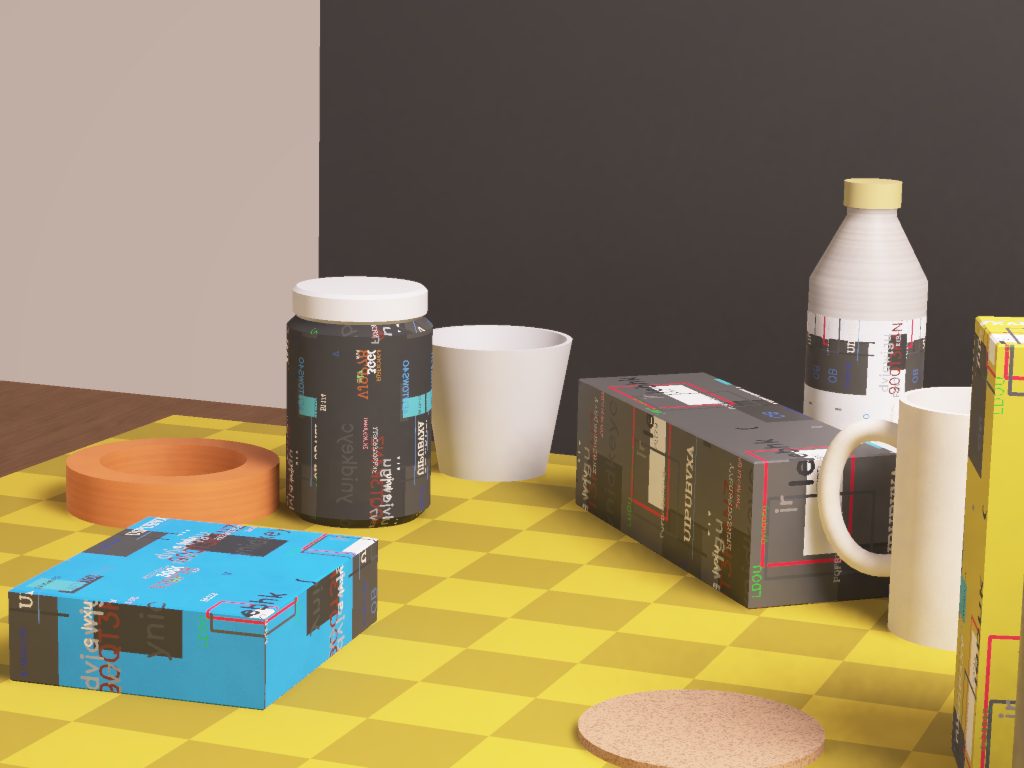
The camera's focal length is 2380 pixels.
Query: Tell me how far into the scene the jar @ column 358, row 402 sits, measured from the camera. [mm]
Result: Approx. 1183 millimeters
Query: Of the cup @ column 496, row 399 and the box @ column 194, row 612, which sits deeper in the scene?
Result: The cup
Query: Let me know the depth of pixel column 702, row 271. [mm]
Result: Approx. 1572 millimeters
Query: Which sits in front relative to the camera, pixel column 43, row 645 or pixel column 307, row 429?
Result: Pixel column 43, row 645
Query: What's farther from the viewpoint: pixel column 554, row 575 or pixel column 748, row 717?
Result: Pixel column 554, row 575
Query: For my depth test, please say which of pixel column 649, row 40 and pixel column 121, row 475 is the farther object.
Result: Pixel column 649, row 40
